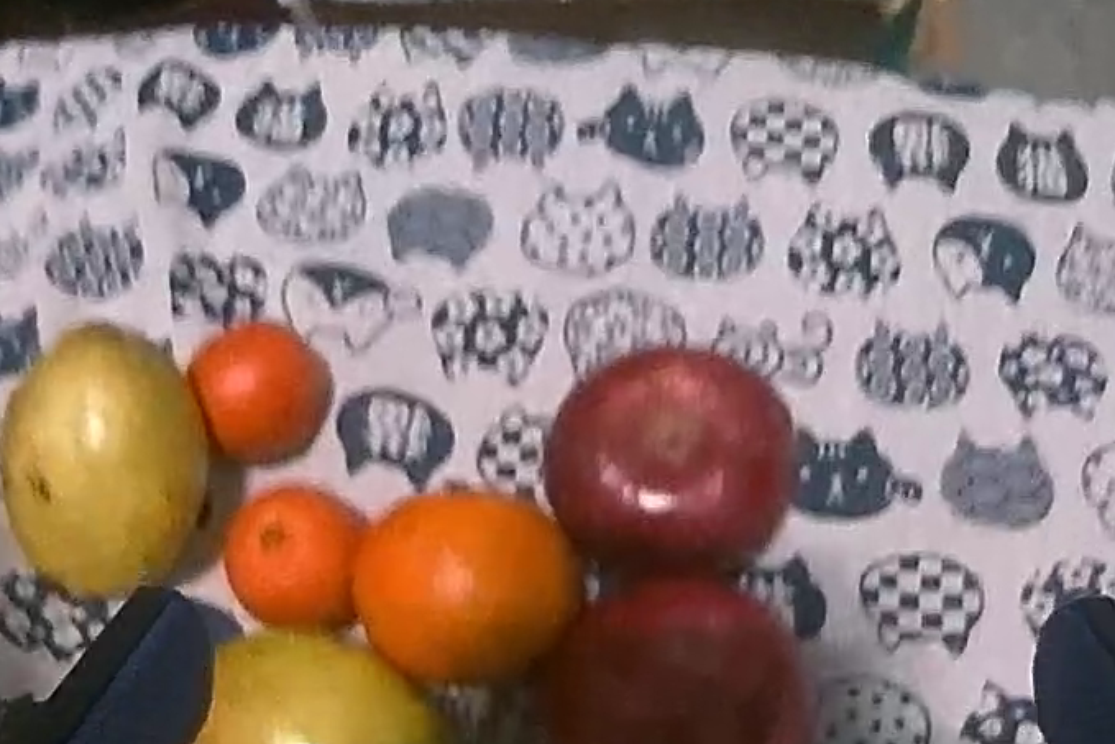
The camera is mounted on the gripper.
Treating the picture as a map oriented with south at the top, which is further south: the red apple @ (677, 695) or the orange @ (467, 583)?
the orange

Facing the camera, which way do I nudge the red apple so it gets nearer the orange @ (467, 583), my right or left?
right

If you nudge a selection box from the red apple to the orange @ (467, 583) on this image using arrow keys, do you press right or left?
left

